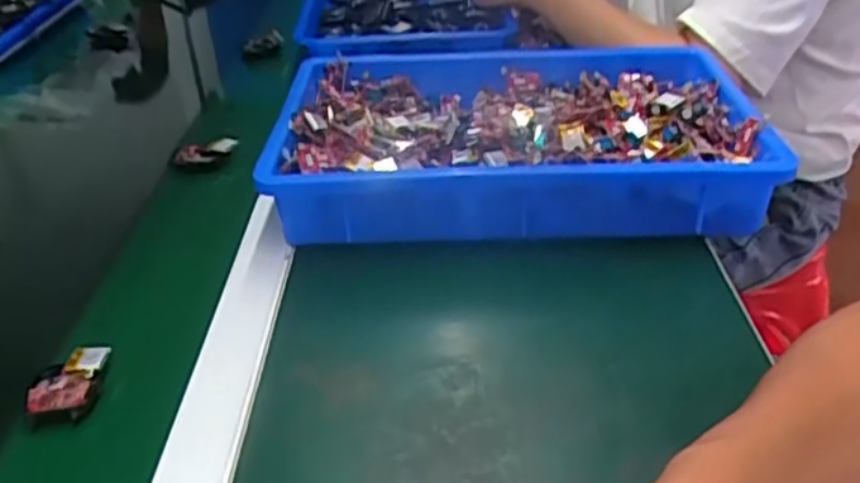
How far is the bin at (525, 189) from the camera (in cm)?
67.2
